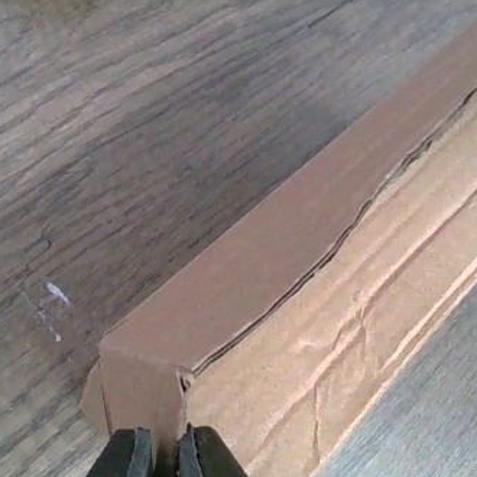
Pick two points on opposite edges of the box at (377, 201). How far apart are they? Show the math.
Real size ≈ 5.2 cm
Opposite edges: (324, 148), (466, 291)
Size in pixels = √((466 − 324)² + (291 − 148)²) = 202 px
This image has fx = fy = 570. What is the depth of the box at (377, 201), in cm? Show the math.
Depth = focal length × real size ÷ size in pixels = 570 × 5.2 ÷ 202 = 14.7 cm
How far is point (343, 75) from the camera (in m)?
0.285
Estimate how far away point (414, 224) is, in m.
0.150
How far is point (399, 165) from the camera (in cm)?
14.3
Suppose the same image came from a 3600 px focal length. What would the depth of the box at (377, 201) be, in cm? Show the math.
Depth = focal length × real size ÷ size in pixels = 3600 × 5.2 ÷ 202 = 92.7 cm
